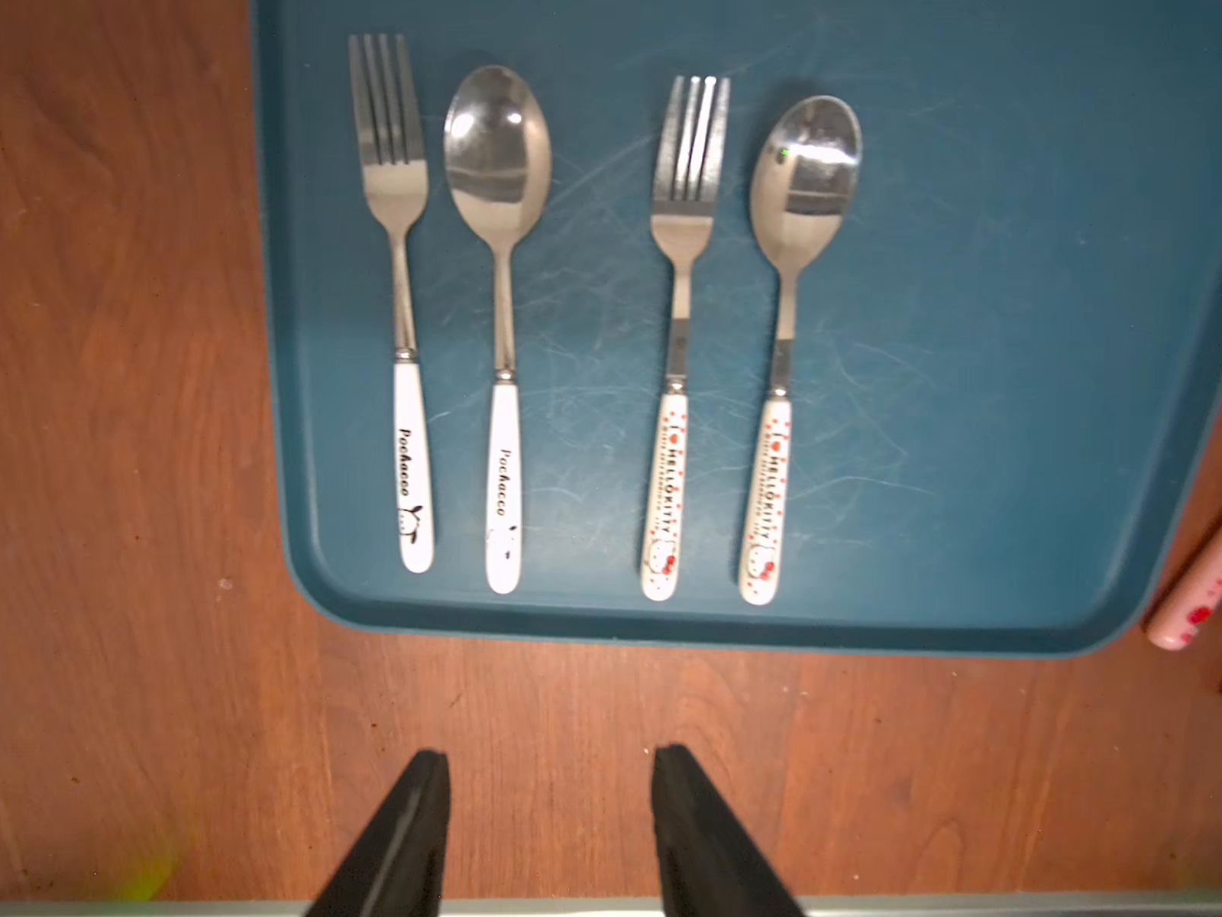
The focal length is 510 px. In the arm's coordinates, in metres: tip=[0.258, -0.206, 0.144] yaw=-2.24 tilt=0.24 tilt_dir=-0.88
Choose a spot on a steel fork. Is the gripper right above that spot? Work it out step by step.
Steel fork: pixel (691, 144)
Spot straight below the gripper: (542, 514)
Gap right in the picture ≈ 0.055 m
Gap up in the picture ≈ 0.133 m
Picture right, in the arm's axes = (cos(yaw), sin(yaw)) = (cos(-2.24), sin(-2.24)) = (-0.620, -0.784)
Picture up, in the arm's axes = (-sin(yaw), cos(yaw)) = (0.784, -0.620)
Move = gap right × picture right + gap up × picture up = 0.055 × (-0.620, -0.784) + 0.133 × (0.784, -0.620) = (0.070, -0.126) m
New position = tip + move = (0.258, -0.206) + (0.070, -0.126) = (0.328, -0.332) m
Distance to move = √(0.070² + (-0.126)²) = 0.144 m
Lined up (within 0.02 m)? 0.144 ≥ 0.02, so no
